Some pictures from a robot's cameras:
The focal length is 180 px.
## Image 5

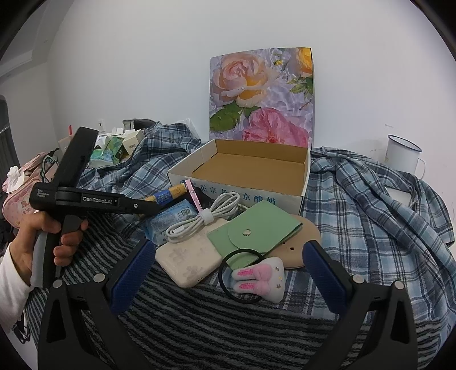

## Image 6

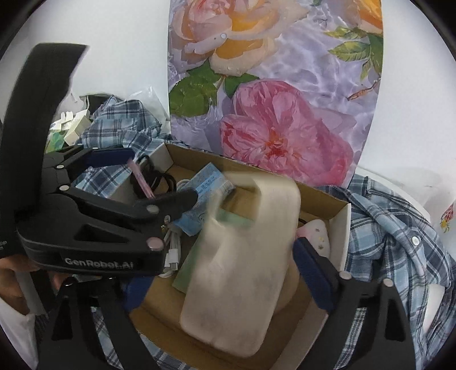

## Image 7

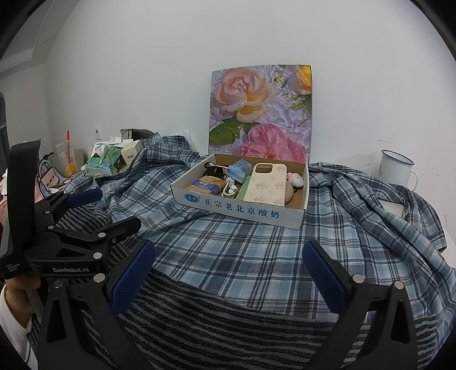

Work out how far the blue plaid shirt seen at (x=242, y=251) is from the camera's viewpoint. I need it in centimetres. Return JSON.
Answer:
{"answer_cm": 22.7}
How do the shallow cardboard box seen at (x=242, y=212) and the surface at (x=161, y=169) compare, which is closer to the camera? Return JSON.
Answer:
{"answer": "shallow cardboard box seen at (x=242, y=212)"}
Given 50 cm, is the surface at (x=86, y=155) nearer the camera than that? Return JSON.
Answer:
{"answer": false}
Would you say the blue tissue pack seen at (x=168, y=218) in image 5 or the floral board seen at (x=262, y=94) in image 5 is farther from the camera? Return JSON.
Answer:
{"answer": "floral board"}
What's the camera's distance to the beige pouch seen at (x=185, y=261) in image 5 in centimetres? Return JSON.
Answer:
{"answer_cm": 17.9}
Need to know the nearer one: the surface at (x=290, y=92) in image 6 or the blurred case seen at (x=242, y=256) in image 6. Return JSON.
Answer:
{"answer": "blurred case seen at (x=242, y=256) in image 6"}
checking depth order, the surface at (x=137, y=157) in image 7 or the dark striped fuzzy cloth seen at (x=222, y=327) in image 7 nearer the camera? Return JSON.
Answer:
{"answer": "dark striped fuzzy cloth seen at (x=222, y=327) in image 7"}
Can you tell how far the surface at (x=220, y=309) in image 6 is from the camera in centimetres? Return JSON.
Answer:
{"answer_cm": 11.2}
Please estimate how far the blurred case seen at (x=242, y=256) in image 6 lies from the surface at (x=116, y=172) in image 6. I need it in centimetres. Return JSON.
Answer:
{"answer_cm": 24.4}
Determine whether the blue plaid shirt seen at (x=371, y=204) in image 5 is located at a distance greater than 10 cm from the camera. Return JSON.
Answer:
{"answer": true}
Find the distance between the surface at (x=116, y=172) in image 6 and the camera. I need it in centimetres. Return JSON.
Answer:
{"answer_cm": 24.9}
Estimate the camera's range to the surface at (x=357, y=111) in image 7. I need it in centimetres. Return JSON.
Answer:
{"answer_cm": 35.7}
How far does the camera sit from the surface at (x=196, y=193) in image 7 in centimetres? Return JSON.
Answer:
{"answer_cm": 29.6}
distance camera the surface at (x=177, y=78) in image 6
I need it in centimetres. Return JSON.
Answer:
{"answer_cm": 22.7}
